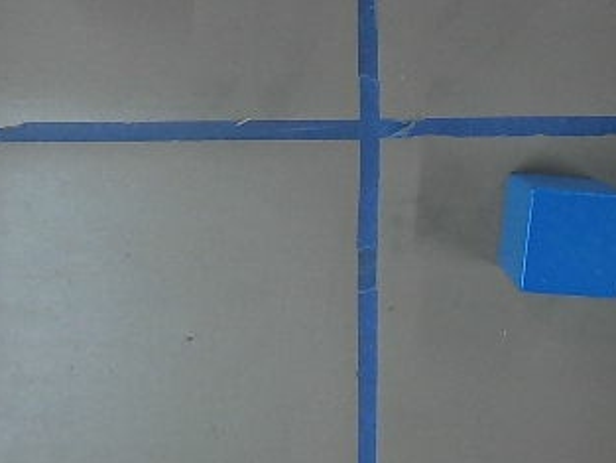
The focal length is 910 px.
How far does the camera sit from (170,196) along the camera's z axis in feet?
1.533

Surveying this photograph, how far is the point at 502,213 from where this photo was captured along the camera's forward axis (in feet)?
1.536

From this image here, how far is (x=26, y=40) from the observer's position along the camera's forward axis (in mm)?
451

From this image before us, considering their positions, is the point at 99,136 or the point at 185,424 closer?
the point at 99,136

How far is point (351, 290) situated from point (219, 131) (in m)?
0.107

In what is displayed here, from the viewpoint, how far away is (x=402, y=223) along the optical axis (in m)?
0.470

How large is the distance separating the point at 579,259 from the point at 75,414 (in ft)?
0.895

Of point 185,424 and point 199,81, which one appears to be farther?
point 185,424

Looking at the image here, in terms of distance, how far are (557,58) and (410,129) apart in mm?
82

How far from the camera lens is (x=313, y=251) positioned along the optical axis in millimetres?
473

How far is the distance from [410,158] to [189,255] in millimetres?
124

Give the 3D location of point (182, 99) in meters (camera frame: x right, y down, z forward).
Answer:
(-0.064, -0.067, 0.457)

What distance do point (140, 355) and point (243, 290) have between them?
2.55 inches

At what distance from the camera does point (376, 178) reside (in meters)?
0.465

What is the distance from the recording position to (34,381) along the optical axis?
48.9cm

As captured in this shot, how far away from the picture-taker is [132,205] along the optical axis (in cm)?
46.8

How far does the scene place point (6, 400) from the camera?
1.611ft

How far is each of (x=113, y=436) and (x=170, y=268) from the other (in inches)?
3.85

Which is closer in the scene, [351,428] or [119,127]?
[119,127]

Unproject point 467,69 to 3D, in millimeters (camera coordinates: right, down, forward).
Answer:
(80, -81, 453)

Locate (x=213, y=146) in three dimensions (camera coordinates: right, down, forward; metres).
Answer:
(-0.048, -0.043, 0.462)
